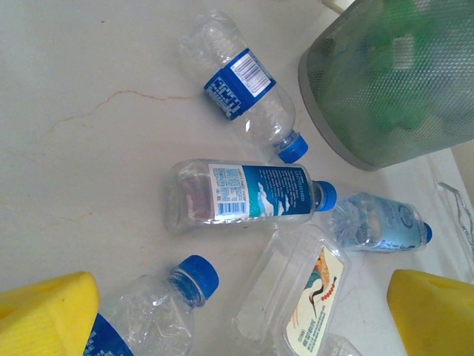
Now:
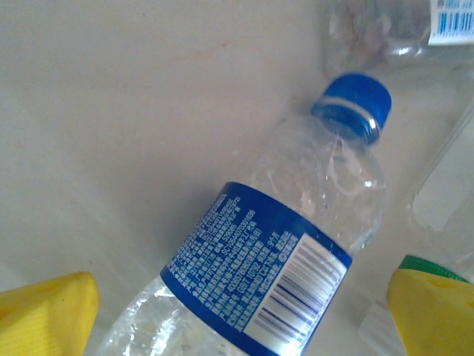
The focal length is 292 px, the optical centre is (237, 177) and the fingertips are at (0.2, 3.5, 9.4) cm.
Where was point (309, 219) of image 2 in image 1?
[129, 347]
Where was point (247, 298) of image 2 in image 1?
out of view
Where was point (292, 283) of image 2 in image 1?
out of view
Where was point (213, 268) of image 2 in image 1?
out of view
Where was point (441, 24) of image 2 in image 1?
[220, 209]
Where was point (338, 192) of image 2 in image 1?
[158, 333]
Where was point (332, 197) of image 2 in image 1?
[152, 335]
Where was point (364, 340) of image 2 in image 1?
out of view
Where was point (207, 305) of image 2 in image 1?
out of view
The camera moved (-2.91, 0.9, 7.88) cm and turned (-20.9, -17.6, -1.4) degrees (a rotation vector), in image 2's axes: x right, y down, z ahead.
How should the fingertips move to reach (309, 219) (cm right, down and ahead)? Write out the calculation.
Match in image 1: (129, 347)
Lens distortion: small
With the camera's turn undone = (129, 347) rotated by (20.9, 17.6, 1.4) degrees = (229, 218)
Shift in x = 229 − 309 = -80 px
Pixels from centre = 229 − 237 = -8 px
Depth = (focal length × move right − pixels from centre × move ahead) ÷ shift = (292 × (-2.91) − (-8) × 7.88) ÷ (-80) = (-849.72 − (-63.04)) ÷ (-80) = -786.68 ÷ (-80) = 9.8 cm
Right of the camera = (x − centre x) × depth ÷ focal length = (309 − 237) × 9.8 ÷ 292 = 2.4 cm
Down from the camera = (y − centre y) × depth ÷ focal length = (219 − 177) × 9.8 ÷ 292 = 1.4 cm
Offset = (right, down, depth) − fingertips = (2.4, 1.4, 9.8) − (0.2, 3.5, 9.4) = (2.2, -2.1, 0.4) cm
Between the fingers? maybe
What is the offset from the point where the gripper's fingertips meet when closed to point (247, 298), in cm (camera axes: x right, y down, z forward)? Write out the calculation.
Match in image 1: out of view, so can't triangulate
Estimated depth ≈ 8.0 cm
Right of the camera = (x − centre x) × depth ÷ focal length = (247 − 237) × 8.0 ÷ 292 = 0.3 cm
Down from the camera = (y − centre y) × depth ÷ focal length = (298 − 177) × 8.0 ÷ 292 = 3.3 cm
Offset = (right, down, depth) − fingertips = (0.3, 3.3, 8.0) − (0.2, 3.5, 9.4) = (0.1, -0.2, -1.4) cm
Between the fingers? yes
